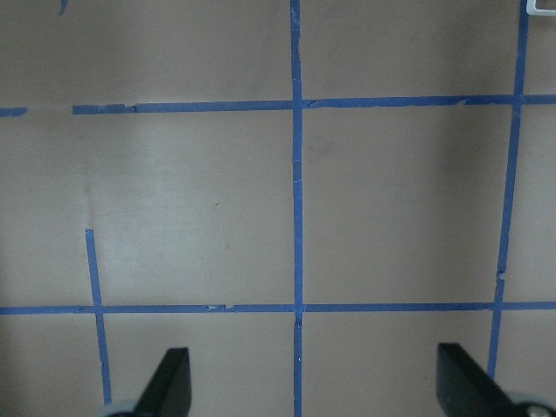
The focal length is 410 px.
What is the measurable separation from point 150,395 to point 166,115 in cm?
38.1

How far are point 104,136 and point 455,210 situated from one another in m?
0.405

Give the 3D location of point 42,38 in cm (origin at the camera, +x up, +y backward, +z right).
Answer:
(18.4, -43.8, -25.4)

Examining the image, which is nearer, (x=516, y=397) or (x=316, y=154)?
(x=316, y=154)

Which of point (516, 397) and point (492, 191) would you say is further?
point (516, 397)

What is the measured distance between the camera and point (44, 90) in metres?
0.449

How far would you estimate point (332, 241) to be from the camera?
47.4cm

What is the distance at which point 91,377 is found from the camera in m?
0.521

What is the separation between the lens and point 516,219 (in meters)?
0.461

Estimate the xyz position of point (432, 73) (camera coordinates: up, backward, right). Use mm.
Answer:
(144, -432, 164)

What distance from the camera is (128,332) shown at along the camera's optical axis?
50.6 centimetres

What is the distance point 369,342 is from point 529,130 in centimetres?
30.3

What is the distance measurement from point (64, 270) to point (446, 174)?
46.2cm

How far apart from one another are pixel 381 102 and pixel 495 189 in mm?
162

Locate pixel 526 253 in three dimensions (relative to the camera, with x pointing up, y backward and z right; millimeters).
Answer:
(-52, -469, 289)

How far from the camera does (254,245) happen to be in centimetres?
47.8

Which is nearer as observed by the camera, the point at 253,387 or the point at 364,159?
the point at 364,159

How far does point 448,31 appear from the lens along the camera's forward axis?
423mm

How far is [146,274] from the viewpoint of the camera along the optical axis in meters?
0.490

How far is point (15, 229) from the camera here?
1.586ft

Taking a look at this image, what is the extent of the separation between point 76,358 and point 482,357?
0.507 meters
